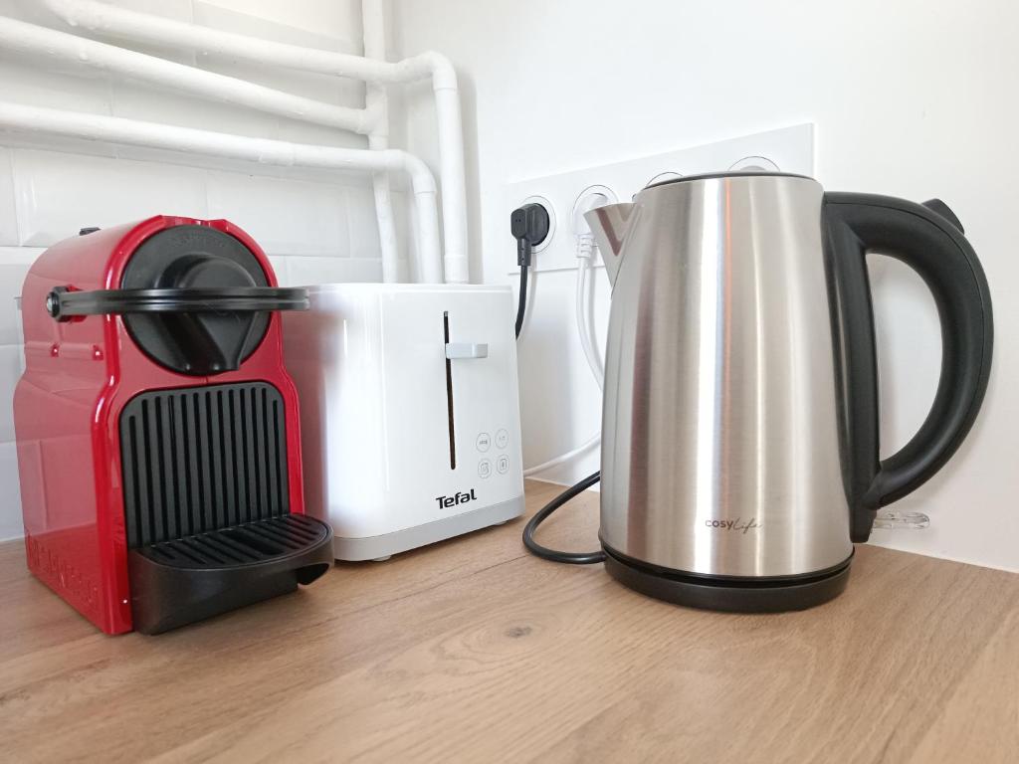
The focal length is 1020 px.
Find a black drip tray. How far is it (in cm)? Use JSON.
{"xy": [224, 569], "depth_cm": 53.3}
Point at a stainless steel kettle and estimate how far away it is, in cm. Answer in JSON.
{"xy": [766, 381], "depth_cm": 56.0}
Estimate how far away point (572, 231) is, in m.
0.83
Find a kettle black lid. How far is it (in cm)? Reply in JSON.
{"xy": [727, 176], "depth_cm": 56.6}
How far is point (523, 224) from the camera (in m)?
0.86
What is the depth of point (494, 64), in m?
0.90
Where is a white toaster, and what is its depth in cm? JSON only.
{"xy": [406, 412], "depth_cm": 67.5}
